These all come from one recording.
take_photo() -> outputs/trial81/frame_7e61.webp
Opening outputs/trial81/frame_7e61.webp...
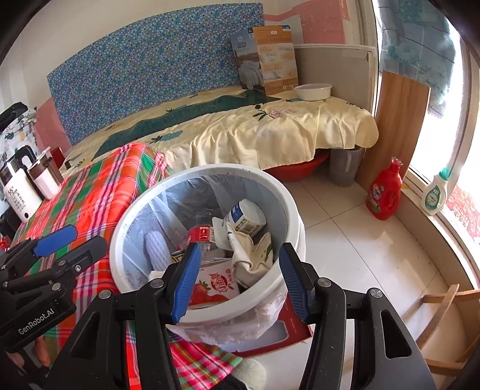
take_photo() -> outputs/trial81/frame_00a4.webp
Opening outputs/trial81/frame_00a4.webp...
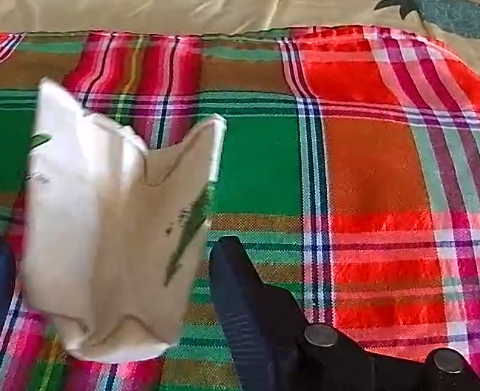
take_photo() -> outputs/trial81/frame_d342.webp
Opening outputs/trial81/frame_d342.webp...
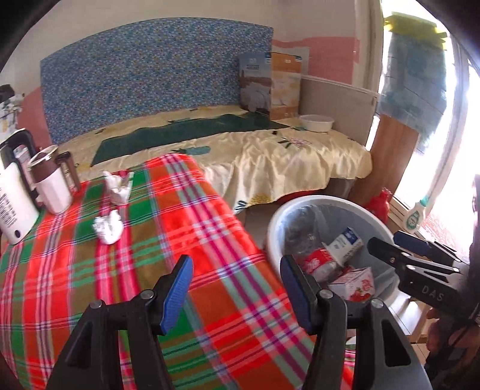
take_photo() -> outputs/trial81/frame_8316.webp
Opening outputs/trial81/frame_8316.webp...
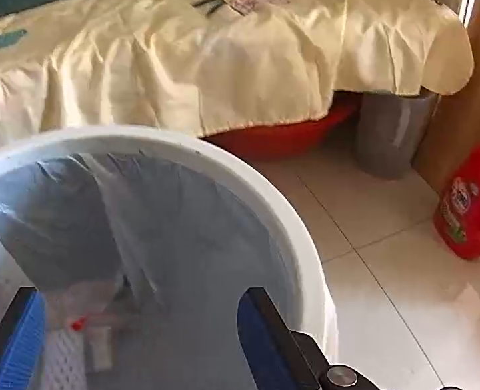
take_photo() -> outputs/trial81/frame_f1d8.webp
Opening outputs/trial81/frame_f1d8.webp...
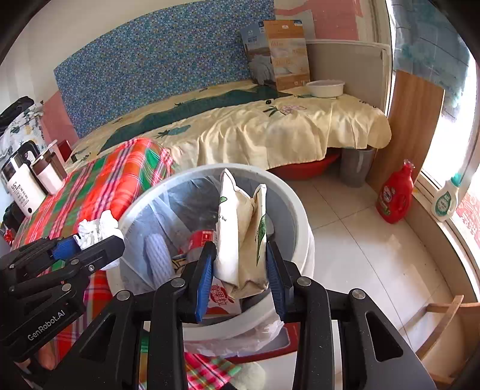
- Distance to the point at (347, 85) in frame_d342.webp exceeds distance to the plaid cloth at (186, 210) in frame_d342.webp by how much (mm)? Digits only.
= 530
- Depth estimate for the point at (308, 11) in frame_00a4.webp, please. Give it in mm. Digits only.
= 386
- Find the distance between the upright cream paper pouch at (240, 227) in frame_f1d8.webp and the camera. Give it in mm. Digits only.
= 125
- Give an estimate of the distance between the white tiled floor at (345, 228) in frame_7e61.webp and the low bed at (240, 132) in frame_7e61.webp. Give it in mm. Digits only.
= 630
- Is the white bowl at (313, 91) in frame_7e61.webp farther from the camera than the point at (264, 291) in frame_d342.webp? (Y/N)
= Y.
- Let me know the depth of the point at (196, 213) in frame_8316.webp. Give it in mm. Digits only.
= 254
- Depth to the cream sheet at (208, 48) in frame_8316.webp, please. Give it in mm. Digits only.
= 586
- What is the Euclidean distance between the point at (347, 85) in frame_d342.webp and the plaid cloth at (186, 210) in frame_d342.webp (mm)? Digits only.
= 1219
